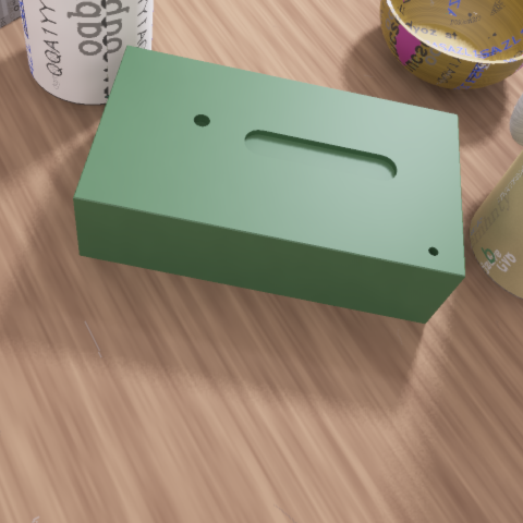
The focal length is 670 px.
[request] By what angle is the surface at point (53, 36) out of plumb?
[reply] ~0 deg.
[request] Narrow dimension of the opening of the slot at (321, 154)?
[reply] ~0.015m.
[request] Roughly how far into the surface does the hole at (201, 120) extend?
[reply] ~0.005m.
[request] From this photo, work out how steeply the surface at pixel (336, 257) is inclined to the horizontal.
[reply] ~90 deg.
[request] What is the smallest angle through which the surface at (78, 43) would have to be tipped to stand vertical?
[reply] ~0 deg.
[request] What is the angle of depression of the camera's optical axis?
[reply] ~57 deg.
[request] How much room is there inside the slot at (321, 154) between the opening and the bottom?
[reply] ~0.003m.
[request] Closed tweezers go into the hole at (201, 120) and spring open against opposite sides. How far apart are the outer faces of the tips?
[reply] ~0.008m.
